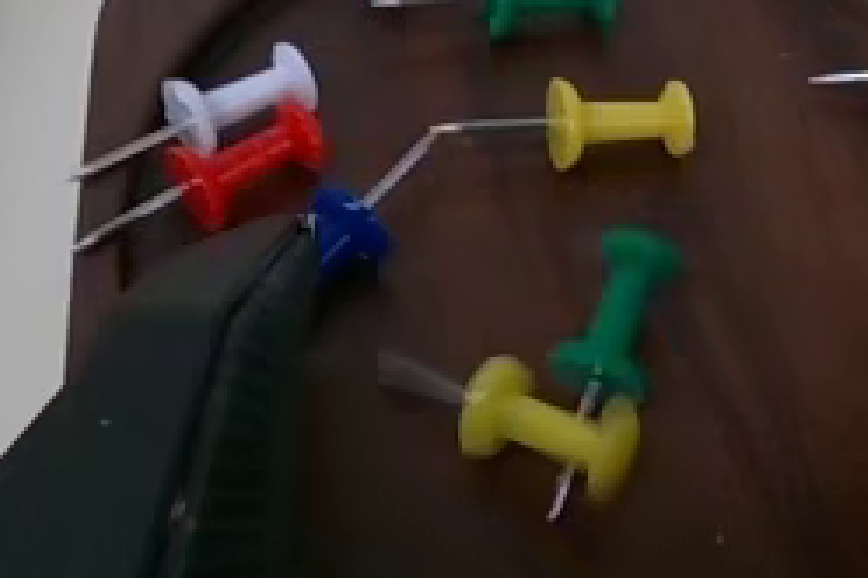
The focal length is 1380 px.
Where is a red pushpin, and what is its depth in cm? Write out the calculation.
Pixel: (204, 176)
Edges: (77, 238), (319, 137)
Span in the image = sqrt((319 - 77)^2 + (238 - 137)^2) = 262 px
Actual span: about 2.4 cm
Depth = focal length * actual span / span in the image = 1380 * 2.4 / 262 = 12.6 cm
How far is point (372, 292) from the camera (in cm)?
12.6
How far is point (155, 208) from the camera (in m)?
0.128
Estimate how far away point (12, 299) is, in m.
0.128
